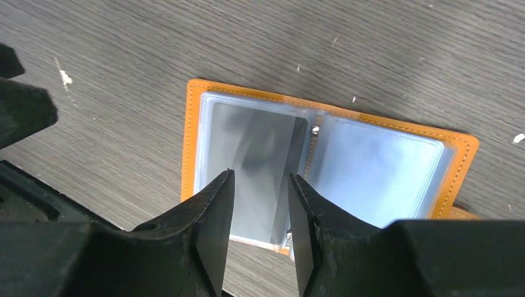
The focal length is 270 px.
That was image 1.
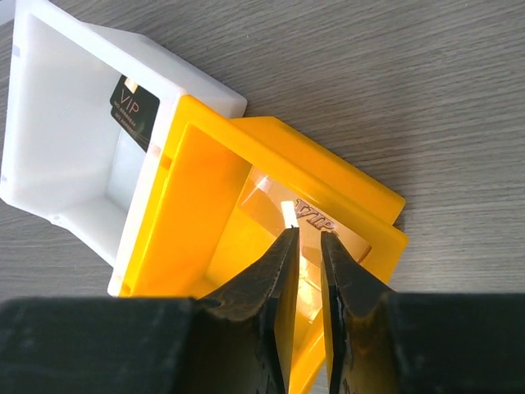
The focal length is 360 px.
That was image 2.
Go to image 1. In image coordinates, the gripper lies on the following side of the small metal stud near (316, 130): left.
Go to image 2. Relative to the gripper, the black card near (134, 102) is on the left.
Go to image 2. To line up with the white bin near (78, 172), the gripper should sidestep left.
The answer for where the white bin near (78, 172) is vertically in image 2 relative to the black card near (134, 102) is down.
